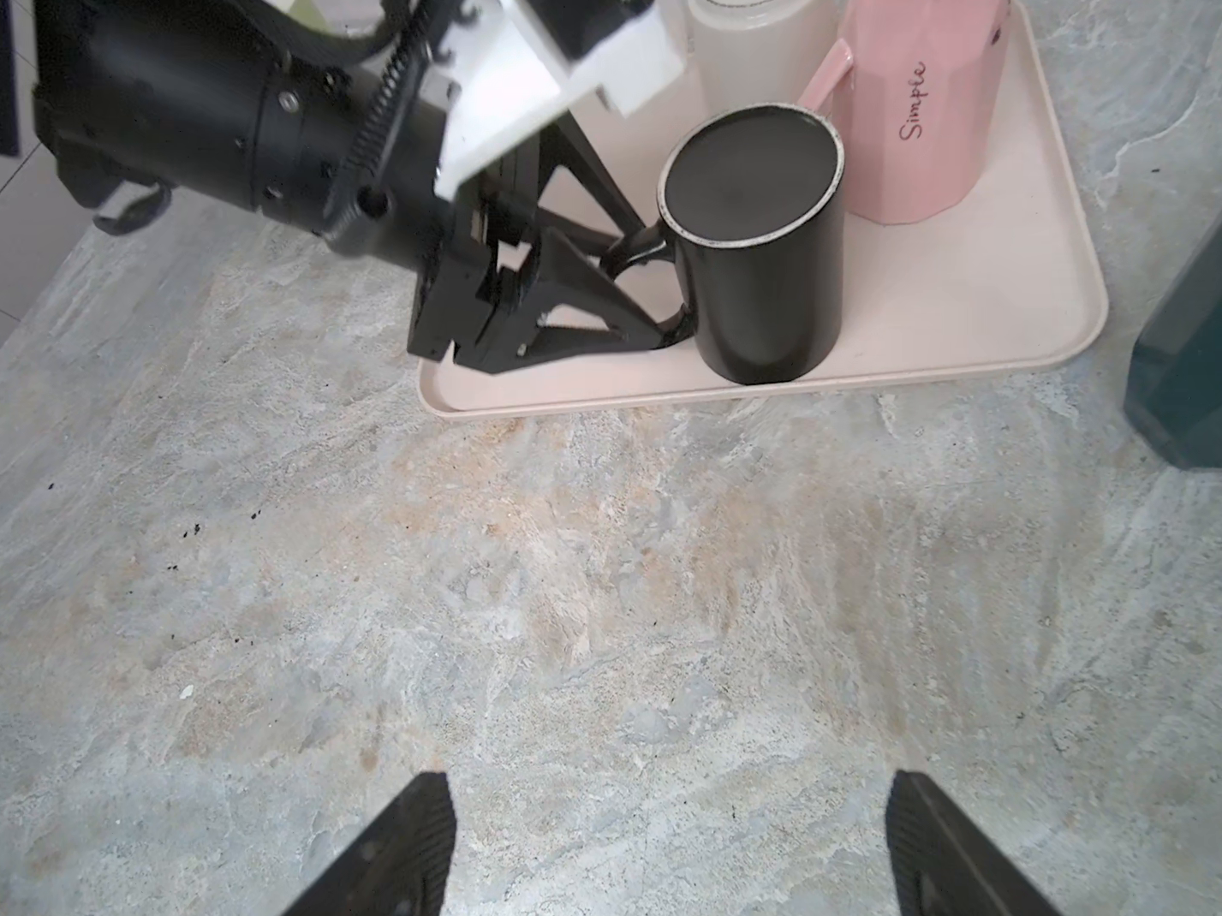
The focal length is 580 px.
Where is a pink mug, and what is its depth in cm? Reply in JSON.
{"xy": [909, 75], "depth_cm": 27.0}
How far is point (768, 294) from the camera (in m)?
0.266
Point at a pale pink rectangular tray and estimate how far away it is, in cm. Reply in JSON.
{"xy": [977, 289], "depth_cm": 31.3}
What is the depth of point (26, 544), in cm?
43.8
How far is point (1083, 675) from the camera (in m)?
0.237
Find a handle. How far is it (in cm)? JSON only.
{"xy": [840, 61], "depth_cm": 28.1}
